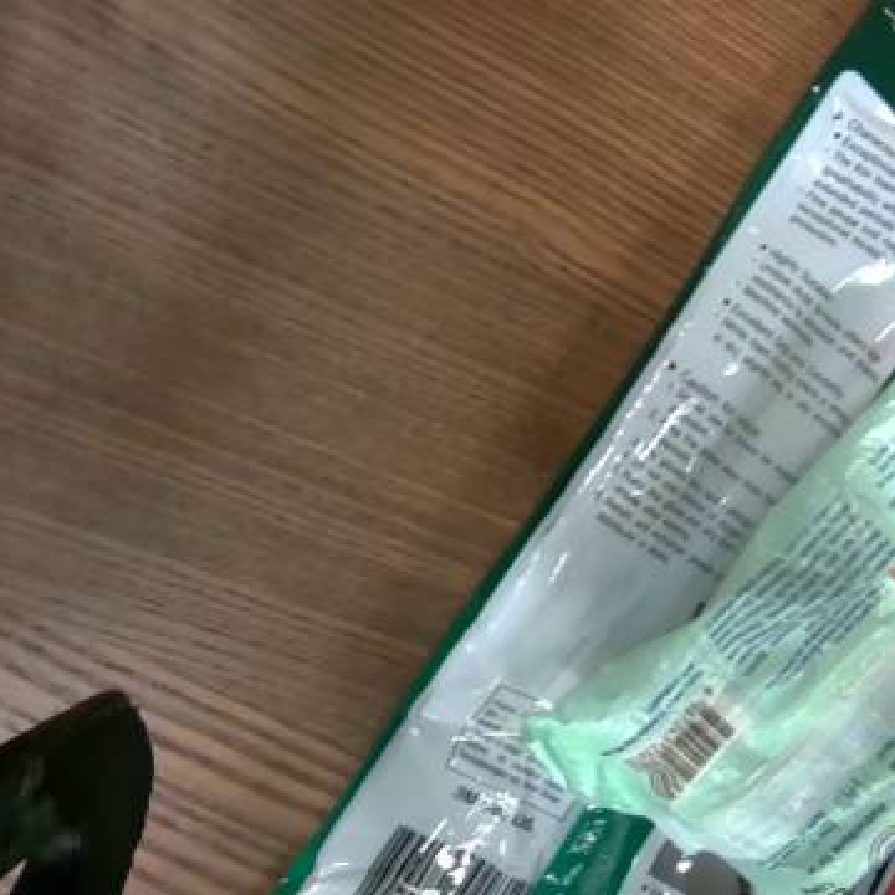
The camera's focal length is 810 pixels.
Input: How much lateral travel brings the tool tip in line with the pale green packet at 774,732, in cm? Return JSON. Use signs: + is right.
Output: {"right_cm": 4.2}
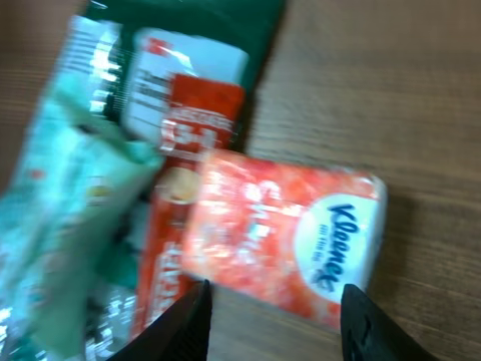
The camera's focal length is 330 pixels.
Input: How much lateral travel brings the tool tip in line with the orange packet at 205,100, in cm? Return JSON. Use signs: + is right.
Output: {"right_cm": -3.3}
